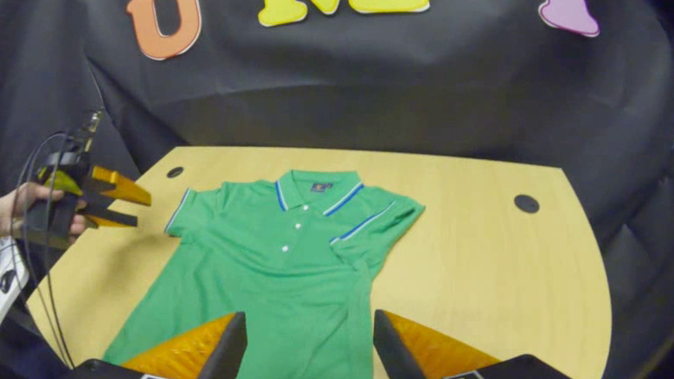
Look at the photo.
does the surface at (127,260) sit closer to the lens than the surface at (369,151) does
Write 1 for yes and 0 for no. 1
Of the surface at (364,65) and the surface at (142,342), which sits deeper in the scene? The surface at (364,65).
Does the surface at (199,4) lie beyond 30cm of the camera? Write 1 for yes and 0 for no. 1
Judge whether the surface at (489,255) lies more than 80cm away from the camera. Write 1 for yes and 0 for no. 0
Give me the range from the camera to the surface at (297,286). 35cm.
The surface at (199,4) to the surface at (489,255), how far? 82cm.
